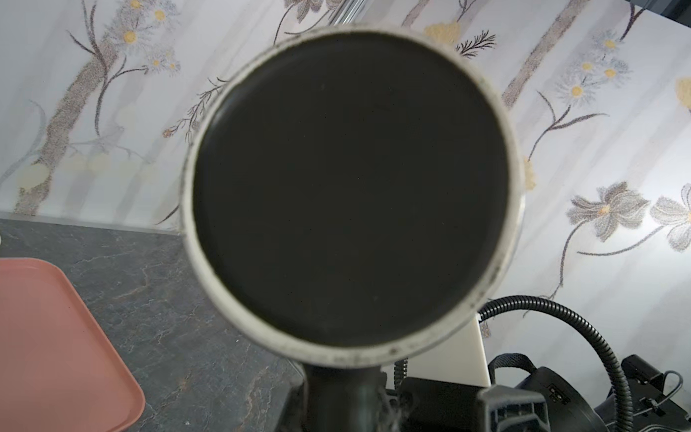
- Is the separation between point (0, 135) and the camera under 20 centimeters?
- No
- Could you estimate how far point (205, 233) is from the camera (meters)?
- Looks like 0.073 meters.
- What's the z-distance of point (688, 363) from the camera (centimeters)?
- Roughly 56.5 centimeters.
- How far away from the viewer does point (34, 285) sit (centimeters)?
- Point (34, 285) sits about 43.1 centimeters away.
